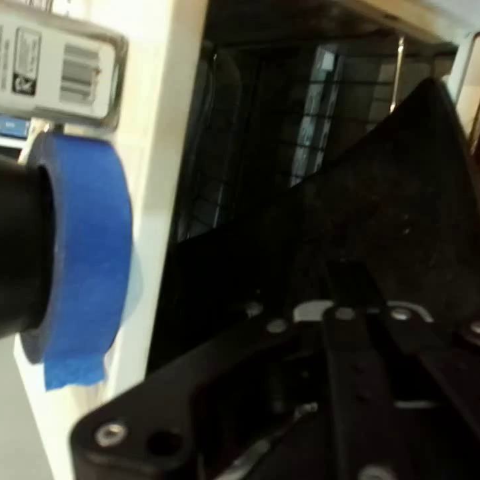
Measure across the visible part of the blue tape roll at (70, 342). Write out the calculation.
True span ~ 10.3 cm
Opposite edges: (73, 383), (82, 138)
Span in the image = sqrt((82 - 73)**2 + (383 - 138)**2) = 245 px
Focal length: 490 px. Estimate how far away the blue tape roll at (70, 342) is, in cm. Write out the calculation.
Depth = focal length * true span / span in the image = 490 * 10.3 / 245 = 20.6 cm
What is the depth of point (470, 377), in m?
0.095
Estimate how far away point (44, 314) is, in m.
0.199
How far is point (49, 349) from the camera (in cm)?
19.4
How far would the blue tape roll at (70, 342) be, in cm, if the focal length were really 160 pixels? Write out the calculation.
Depth = focal length * true span / span in the image = 160 * 10.3 / 245 = 6.7 cm
